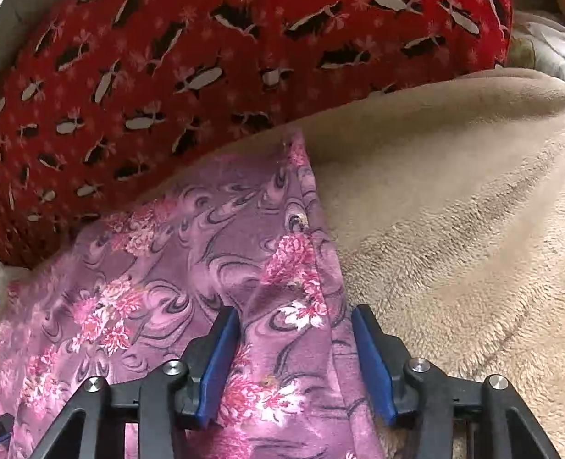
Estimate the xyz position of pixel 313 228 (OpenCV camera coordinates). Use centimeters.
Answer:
(1.3, -0.1, 12.0)

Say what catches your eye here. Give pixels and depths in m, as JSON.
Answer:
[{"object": "red pillow", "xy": [241, 32], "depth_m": 0.199}, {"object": "beige blanket", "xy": [494, 247], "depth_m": 0.090}]

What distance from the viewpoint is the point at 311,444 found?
6.8 centimetres

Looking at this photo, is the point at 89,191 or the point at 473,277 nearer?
the point at 473,277

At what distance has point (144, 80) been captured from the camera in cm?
22.3

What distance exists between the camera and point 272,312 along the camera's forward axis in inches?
4.16

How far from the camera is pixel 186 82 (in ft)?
0.754

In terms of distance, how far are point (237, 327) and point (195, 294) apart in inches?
1.37

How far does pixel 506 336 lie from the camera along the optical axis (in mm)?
68

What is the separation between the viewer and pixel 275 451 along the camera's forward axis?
0.067 metres

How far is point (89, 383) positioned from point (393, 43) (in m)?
0.300

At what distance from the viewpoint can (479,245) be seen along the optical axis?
0.094 meters

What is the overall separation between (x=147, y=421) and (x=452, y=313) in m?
0.101

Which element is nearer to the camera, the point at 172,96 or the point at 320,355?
the point at 320,355

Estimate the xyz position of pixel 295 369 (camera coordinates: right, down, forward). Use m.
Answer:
(0.004, 0.047, 0.087)

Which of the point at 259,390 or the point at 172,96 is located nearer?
the point at 259,390

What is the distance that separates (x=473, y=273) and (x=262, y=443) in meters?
0.097

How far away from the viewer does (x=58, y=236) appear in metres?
0.362
